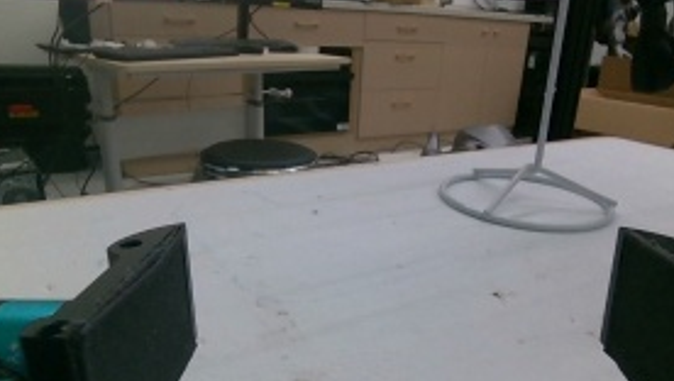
1. Pick the nearer of point (157, 216) and point (506, 203). Use a full sentence.
Between point (157, 216) and point (506, 203), the one closer to the camera is point (157, 216).
2. Could you estimate how far point (267, 257) is from the camera (mm)? Use a full sentence.
From the viewpoint of this photo, point (267, 257) is 365 mm away.
3. Which is farther away in this picture, point (479, 54) or point (584, 264)? Use a full sentence.
In this photo, of point (479, 54) and point (584, 264), the more distant one is point (479, 54).
4. how far is point (584, 264) from point (506, 203) in real life
Give it in mm. Use a full sentence.
A string stretched from point (506, 203) to point (584, 264) would measure 140 mm.
